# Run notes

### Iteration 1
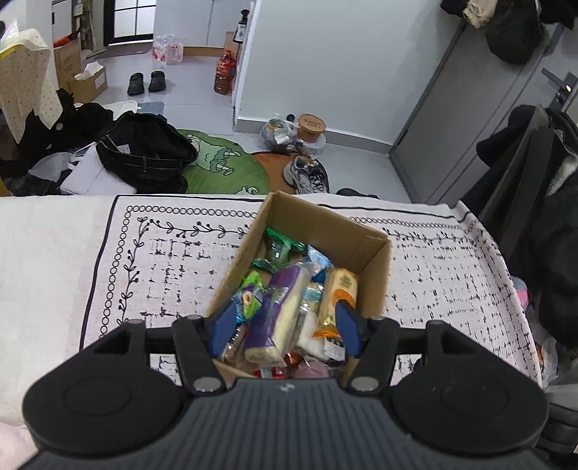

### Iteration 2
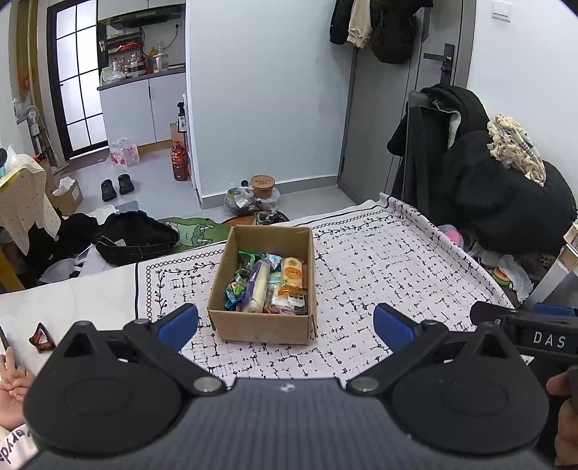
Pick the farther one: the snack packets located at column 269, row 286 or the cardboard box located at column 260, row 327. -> the snack packets
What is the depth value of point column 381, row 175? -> 1411 millimetres
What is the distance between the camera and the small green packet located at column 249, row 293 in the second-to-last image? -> 269 millimetres
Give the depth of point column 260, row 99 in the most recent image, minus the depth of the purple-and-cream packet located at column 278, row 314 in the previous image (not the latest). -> 1051 millimetres
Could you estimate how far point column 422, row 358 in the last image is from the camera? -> 69 millimetres
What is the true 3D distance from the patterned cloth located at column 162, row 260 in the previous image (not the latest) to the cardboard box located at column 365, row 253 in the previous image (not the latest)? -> 265 millimetres
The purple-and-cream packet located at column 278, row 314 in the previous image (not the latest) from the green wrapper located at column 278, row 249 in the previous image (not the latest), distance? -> 103 millimetres
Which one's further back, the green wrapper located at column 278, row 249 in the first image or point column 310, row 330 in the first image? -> the green wrapper located at column 278, row 249 in the first image
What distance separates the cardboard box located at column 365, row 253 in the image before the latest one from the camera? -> 334 millimetres
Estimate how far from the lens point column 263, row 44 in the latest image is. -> 1109 millimetres
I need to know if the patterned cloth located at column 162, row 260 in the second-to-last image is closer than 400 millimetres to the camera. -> yes
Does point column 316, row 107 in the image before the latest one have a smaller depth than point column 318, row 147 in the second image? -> yes
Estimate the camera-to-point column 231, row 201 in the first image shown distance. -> 406 millimetres
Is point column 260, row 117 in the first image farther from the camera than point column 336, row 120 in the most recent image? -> no
